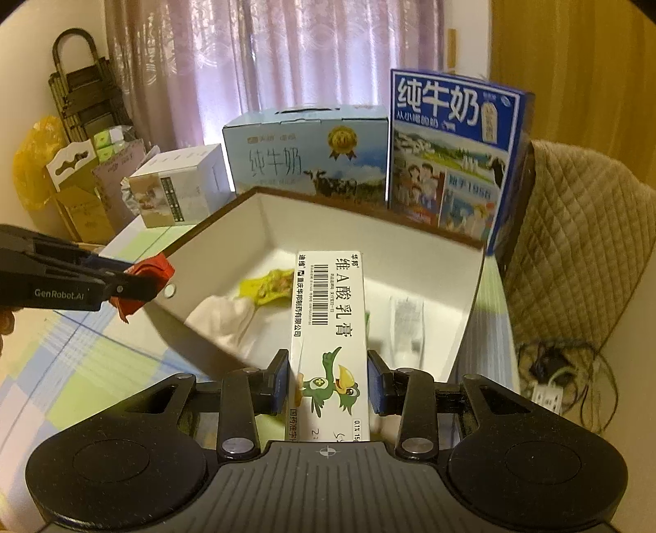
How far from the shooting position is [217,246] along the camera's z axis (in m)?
0.419

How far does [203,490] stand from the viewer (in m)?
0.044

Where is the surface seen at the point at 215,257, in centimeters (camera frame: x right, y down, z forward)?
(-16.3, -3.8, 42.3)

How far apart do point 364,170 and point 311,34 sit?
1.075 metres

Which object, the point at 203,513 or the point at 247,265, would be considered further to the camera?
the point at 247,265

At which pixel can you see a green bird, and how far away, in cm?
(326, 388), 12.4 cm

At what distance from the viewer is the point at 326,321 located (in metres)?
0.141

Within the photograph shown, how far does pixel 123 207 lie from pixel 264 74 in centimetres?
88.7

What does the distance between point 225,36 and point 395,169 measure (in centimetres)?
128.3

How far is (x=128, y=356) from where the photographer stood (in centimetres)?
36.7

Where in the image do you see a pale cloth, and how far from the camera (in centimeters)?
(223, 320), 35.0 centimeters

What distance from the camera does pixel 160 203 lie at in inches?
22.42

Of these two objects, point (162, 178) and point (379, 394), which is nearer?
point (379, 394)

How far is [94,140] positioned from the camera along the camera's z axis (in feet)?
3.608

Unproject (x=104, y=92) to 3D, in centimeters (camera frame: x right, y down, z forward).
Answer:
(-141.9, -121.7, 126.9)

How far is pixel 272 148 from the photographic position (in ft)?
1.548

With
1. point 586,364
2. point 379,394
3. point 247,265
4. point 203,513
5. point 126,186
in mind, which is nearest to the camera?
point 203,513

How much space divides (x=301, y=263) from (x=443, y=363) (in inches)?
10.17

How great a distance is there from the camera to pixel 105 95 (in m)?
1.281

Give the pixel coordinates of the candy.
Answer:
[160,265]
